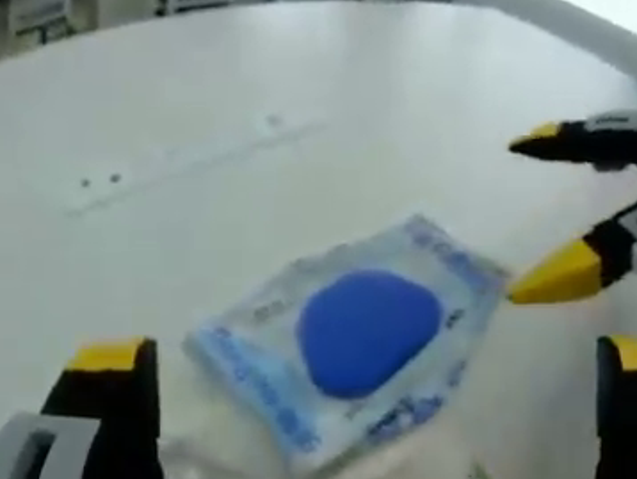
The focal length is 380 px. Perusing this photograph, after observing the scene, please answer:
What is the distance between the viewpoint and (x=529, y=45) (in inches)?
40.14

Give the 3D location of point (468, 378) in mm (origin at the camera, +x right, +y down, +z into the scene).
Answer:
(98, 98, 232)

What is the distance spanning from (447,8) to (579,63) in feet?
1.94

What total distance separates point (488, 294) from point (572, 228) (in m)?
0.17

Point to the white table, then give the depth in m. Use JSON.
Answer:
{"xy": [146, 121], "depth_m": 0.409}

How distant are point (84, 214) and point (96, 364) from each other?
26.9cm

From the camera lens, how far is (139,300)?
25.1cm

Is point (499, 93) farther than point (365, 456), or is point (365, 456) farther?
point (499, 93)

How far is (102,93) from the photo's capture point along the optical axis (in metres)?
0.45

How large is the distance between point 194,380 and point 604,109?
0.97 metres

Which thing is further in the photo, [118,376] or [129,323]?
[129,323]

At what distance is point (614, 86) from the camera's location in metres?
0.89

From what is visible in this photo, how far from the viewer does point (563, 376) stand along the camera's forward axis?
0.751ft

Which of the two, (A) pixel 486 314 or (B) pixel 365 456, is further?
(A) pixel 486 314

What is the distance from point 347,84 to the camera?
536mm

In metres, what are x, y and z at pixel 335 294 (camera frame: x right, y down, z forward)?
(0.011, 0.038, 0.260)

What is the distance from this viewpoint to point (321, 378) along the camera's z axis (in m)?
0.22

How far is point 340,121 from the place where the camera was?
45.3cm
